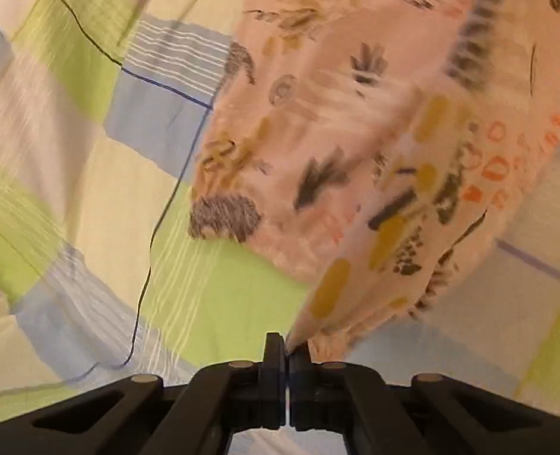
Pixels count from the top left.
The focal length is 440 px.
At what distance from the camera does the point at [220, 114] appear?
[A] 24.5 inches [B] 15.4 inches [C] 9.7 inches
[B]
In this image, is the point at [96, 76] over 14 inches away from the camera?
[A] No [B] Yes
[B]
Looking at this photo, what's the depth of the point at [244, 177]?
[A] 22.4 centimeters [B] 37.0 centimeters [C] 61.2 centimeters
[B]
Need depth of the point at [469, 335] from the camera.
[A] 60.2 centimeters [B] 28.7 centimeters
[B]
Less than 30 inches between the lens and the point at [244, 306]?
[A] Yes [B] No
[A]
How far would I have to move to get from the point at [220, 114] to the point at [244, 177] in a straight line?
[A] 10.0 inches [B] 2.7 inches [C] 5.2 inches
[B]
